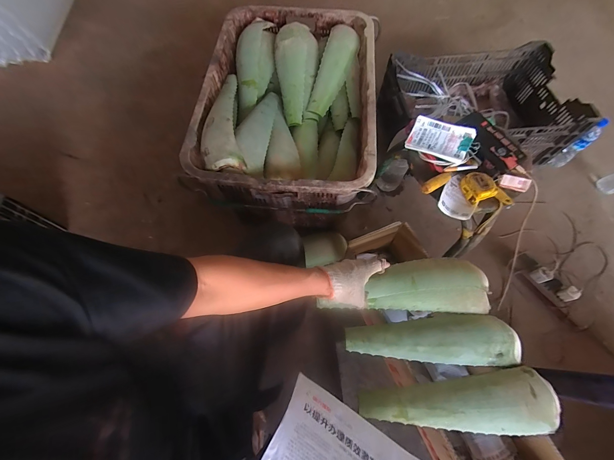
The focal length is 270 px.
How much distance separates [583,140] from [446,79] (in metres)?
0.529

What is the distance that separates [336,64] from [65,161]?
3.727ft

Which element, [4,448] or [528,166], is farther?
[528,166]

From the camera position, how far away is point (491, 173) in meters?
0.624

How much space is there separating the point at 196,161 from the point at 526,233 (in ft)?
3.606

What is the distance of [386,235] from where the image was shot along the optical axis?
67.3 centimetres

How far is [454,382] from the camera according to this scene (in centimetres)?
48.7

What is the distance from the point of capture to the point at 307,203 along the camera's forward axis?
0.727 metres

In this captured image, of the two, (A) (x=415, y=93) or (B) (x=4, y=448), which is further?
(A) (x=415, y=93)

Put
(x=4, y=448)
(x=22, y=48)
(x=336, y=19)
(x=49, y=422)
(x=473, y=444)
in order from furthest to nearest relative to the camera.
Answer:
(x=22, y=48), (x=336, y=19), (x=473, y=444), (x=49, y=422), (x=4, y=448)

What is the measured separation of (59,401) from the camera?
182mm

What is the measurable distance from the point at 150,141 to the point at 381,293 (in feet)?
4.041

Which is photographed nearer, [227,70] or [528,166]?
[528,166]

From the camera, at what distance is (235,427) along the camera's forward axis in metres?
0.384

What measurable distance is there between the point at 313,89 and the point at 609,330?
3.795 ft

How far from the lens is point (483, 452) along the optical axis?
1.698ft

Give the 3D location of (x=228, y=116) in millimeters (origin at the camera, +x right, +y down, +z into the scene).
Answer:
(-197, -284, 673)

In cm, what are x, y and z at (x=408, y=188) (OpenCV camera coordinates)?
(38.6, -16.0, 102.7)

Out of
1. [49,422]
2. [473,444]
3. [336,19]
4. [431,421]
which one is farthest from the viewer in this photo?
[336,19]

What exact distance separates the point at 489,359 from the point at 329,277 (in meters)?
0.337

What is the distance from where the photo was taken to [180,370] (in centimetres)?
39.0

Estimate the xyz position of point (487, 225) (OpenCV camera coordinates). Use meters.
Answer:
(0.431, -0.011, 0.642)

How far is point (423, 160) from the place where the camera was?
66.2 centimetres
